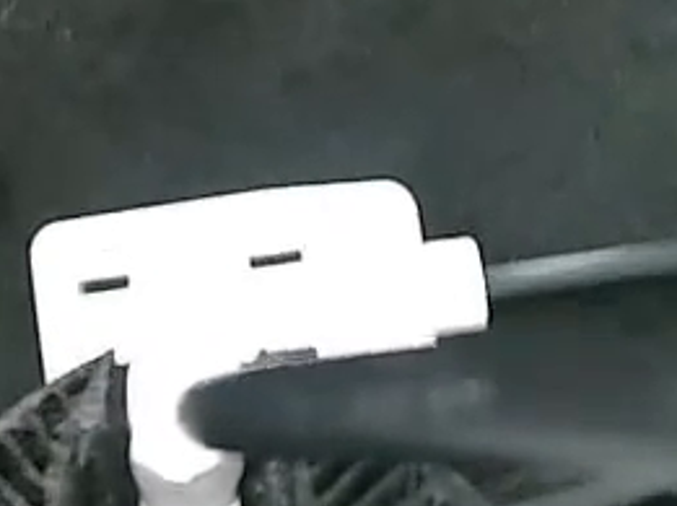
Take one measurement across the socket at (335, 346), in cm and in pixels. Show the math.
Real size ≈ 4.2 cm
Opposite edges: (128, 379), (487, 322)
Size in pixels = √((487 − 128)² + (379 − 322)²) = 363 px
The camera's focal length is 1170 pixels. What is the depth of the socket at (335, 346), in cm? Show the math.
Distance from the camera = focal length × real size / size in pixels = 1170 × 4.2 / 363 = 13.5 cm
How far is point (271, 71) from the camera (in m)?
0.166
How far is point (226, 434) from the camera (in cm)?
11.3
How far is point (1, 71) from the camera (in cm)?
17.2
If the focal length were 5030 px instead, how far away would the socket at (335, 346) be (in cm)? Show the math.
Distance from the camera = focal length × real size / size in pixels = 5030 × 4.2 / 363 = 58.2 cm
